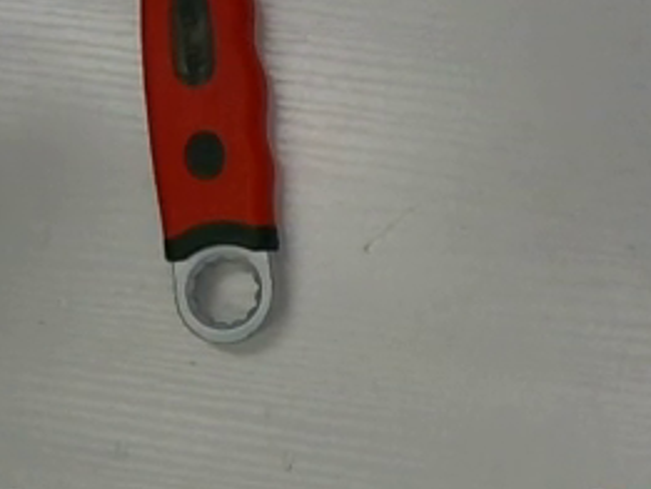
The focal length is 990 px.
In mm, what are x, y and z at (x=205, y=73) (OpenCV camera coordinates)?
(-34, -48, 290)

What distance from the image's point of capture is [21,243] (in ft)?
1.013

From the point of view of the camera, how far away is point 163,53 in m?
0.294

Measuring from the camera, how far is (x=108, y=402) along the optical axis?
29.8 centimetres

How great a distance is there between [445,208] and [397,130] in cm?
2.7

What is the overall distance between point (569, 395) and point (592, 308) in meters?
0.025

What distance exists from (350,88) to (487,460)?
115 mm

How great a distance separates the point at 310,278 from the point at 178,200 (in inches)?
1.75

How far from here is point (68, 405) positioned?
0.984 feet

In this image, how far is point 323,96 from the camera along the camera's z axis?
0.299 metres

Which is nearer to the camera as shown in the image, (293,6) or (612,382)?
(612,382)

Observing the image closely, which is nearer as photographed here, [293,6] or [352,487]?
[352,487]

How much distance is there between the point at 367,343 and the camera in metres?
0.288

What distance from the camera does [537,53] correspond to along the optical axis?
11.42 inches

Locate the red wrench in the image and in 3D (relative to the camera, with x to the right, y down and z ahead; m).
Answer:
(198, 61), at (-0.037, -0.052, 0.291)

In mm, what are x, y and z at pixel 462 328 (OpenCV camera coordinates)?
(39, 24, 284)

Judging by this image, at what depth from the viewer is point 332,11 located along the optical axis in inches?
11.87
